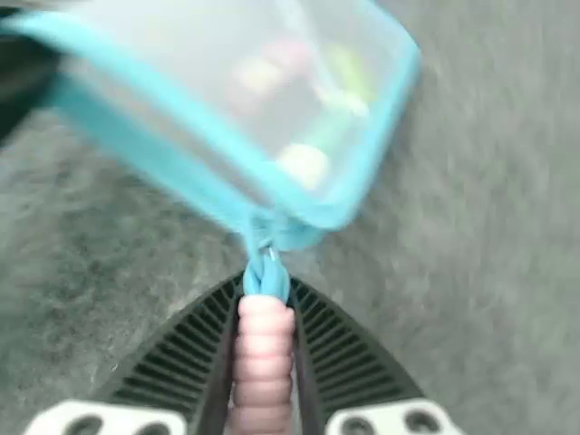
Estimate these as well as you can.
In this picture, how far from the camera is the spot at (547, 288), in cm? around 25.9 cm
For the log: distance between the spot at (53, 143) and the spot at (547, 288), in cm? around 31.0 cm
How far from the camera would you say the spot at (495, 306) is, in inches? around 9.8 in
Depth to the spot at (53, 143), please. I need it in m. around 0.232 m
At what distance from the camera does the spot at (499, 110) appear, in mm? around 293 mm
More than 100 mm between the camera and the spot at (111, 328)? yes
